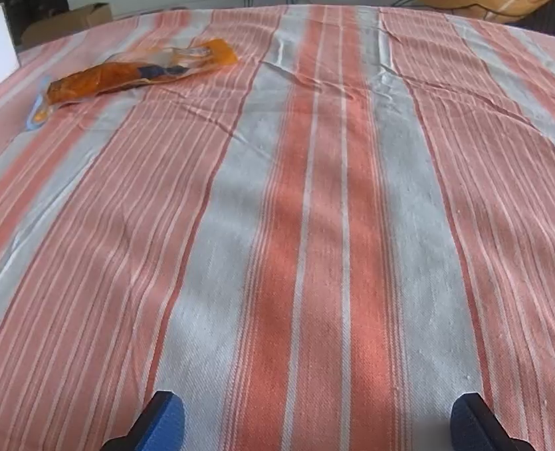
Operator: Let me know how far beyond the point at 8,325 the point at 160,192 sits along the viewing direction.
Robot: Approximately 2.1 inches.
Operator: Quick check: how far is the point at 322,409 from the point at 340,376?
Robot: Somewhere around 0.5 inches.
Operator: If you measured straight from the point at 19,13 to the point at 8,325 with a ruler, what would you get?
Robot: approx 144.8 inches
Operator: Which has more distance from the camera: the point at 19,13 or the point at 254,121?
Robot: Looks like the point at 19,13.
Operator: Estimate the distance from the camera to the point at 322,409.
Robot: It's 4.6 inches away.
